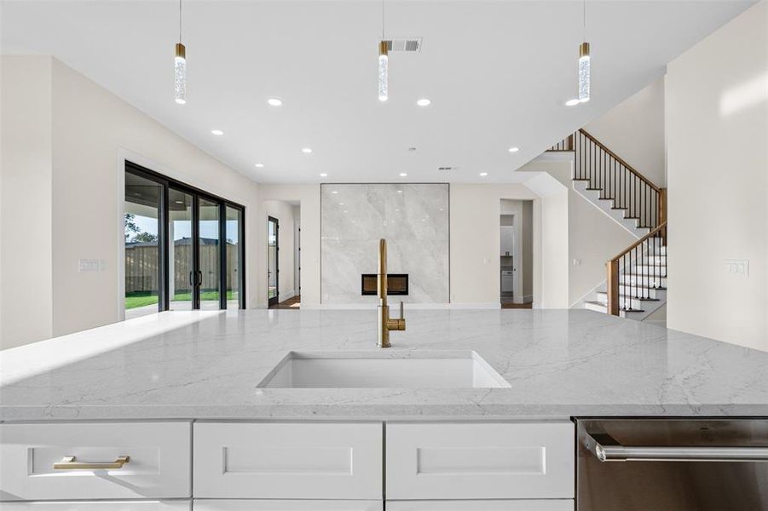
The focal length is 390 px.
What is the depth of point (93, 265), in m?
3.426
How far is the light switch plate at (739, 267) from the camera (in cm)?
258.0
